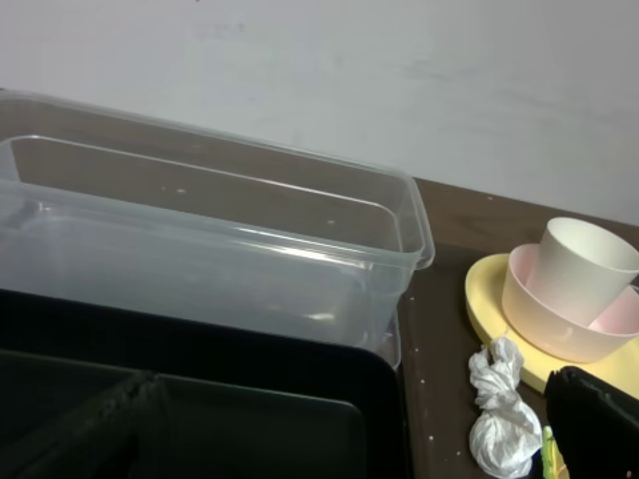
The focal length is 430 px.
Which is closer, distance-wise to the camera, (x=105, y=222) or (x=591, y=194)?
(x=105, y=222)

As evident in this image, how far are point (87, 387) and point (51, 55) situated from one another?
1.635ft

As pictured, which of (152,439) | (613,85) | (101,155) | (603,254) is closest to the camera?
(152,439)

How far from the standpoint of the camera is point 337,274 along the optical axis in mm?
262

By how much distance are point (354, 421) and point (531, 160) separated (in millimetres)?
472

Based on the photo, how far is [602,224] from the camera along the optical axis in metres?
0.597

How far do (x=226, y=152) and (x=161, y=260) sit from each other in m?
0.127

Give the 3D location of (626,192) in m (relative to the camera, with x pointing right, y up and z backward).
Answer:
(0.446, 0.069, -0.590)

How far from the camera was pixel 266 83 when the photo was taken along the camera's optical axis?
1.861 feet

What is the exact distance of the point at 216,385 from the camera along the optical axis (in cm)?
27.6

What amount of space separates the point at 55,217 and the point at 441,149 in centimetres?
47.4

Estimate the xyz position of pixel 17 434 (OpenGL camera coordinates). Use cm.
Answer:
(-15.5, -10.1, -23.5)

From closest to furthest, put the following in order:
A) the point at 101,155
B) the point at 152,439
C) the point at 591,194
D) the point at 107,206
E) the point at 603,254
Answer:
1. the point at 152,439
2. the point at 107,206
3. the point at 603,254
4. the point at 101,155
5. the point at 591,194

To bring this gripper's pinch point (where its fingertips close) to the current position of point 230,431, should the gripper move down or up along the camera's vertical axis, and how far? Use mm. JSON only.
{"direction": "down", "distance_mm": 76}

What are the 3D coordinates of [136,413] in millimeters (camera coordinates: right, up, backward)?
(-35, -34, -87)

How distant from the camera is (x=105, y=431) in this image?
0.077m

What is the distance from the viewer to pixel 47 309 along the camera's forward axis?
10.39 inches

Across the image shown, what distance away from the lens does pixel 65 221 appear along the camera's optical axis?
0.252 m

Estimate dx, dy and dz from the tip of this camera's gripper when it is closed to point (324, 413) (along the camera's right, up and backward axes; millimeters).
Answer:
(-4, -75, -176)

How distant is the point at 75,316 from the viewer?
0.870 ft

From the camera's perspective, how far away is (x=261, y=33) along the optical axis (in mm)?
538

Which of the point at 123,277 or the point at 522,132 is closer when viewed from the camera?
the point at 123,277

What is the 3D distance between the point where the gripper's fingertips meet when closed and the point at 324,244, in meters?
0.157

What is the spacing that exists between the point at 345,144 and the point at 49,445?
0.561 metres

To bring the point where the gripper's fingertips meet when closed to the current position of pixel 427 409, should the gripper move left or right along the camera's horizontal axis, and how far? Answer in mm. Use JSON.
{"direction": "right", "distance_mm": 66}

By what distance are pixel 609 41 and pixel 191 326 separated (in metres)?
0.568

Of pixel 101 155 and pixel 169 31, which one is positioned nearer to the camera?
pixel 101 155
